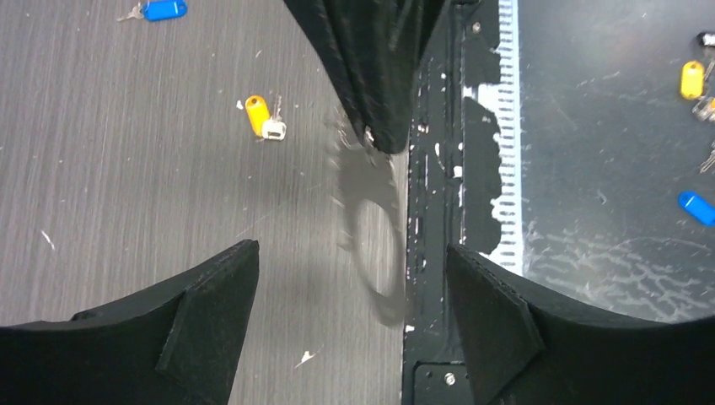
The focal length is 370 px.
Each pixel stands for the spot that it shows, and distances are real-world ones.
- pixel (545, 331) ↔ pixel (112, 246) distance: 423 mm.
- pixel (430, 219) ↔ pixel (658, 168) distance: 278 mm.
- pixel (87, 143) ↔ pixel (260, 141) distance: 187 mm.
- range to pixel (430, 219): 399 mm.
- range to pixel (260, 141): 401 mm.
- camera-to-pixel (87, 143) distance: 391 mm.
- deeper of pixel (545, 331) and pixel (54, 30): Pixel (54, 30).
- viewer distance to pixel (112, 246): 377 mm.
